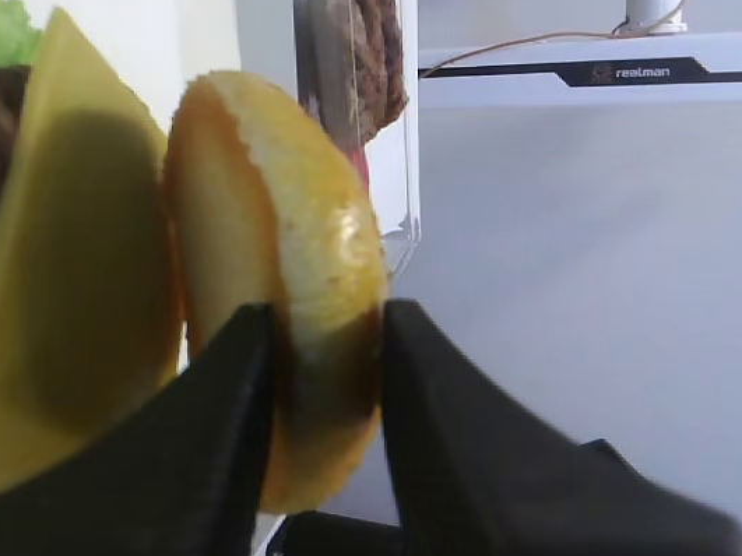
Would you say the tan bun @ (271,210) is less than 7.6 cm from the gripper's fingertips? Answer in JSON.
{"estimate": true}
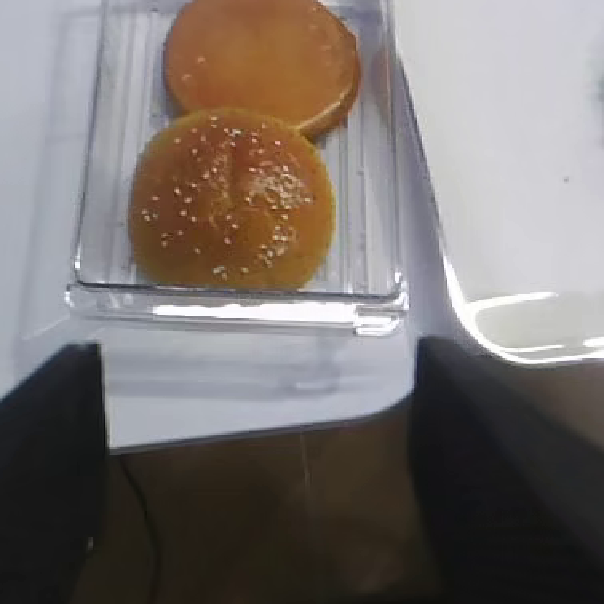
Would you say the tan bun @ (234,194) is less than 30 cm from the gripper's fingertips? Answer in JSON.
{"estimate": true}
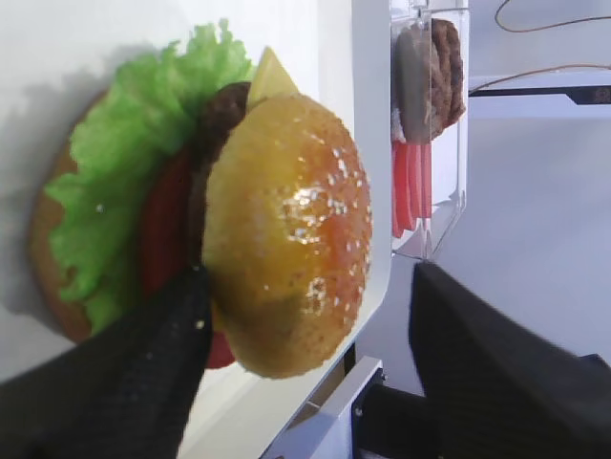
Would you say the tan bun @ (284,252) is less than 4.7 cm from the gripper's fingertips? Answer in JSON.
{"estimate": true}
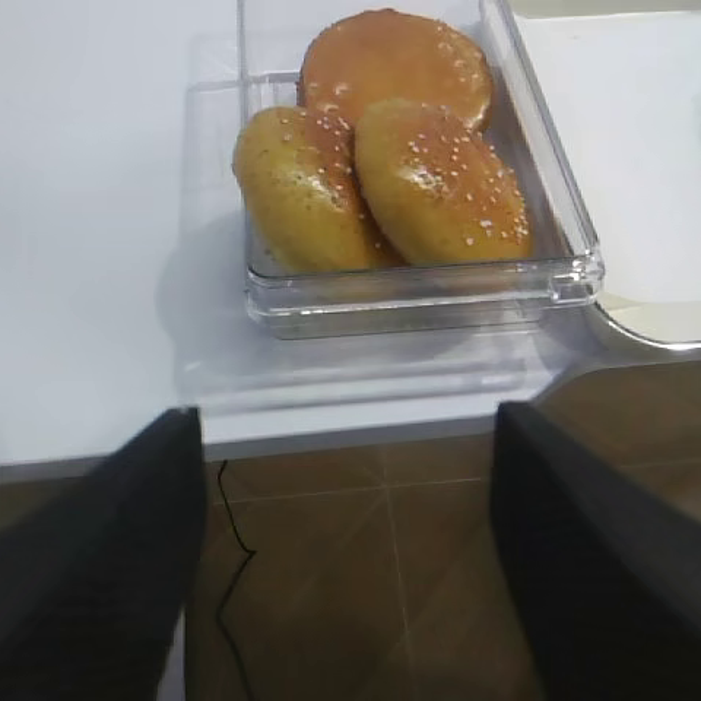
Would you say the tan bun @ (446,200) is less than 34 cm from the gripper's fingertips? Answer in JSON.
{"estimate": true}
